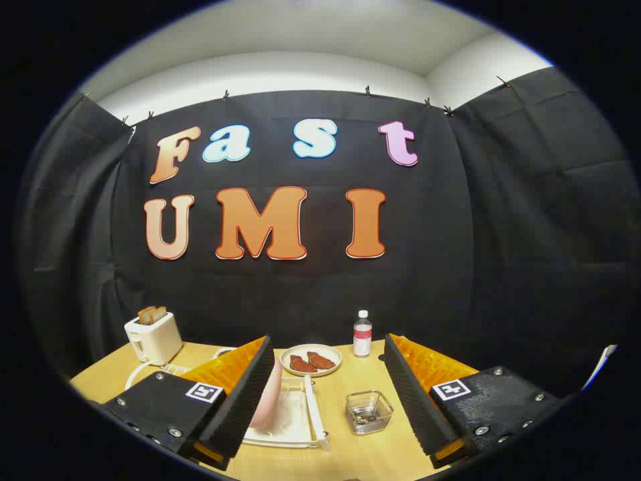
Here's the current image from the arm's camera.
1. How long would a straight line from the small bottle at pixel x=362, y=334 to the point at x=452, y=310 be?
A. 79.5 cm
B. 49.2 cm
B
2. Camera distance of the small bottle at pixel x=362, y=334?
A. 28.2 cm
B. 61.0 cm
C. 13.0 cm
D. 6.0 cm
B
3. Find the depth of the point at x=465, y=151.
A. 81.3 cm
B. 42.8 cm
A
